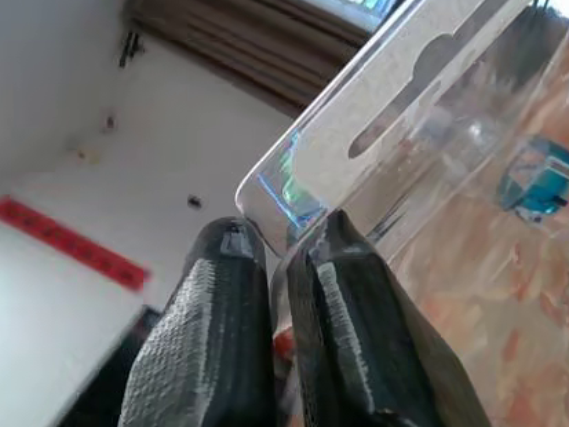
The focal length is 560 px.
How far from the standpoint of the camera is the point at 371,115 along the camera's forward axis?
9.5cm

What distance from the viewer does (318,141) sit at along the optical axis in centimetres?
9.3

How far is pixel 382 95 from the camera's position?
0.094 meters

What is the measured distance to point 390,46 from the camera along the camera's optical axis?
0.295 ft

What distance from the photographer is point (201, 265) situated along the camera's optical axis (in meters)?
0.075

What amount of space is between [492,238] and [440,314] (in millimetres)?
92

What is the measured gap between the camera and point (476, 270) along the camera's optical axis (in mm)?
543

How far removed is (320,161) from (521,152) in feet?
0.931

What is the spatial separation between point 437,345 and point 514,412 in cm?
33.9

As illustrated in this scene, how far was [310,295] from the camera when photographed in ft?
0.249

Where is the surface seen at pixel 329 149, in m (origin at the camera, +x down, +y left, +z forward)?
(-0.011, -0.007, 0.094)

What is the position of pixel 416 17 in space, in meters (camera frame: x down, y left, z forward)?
(-0.031, -0.021, 0.090)

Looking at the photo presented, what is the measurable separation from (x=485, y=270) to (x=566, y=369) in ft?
0.616

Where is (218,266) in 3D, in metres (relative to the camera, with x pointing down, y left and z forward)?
(0.007, 0.009, 0.074)

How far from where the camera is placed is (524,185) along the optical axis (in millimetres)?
341

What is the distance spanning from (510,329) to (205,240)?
39.1 cm

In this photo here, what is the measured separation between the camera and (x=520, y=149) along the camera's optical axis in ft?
1.128

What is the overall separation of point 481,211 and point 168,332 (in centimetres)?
58.6
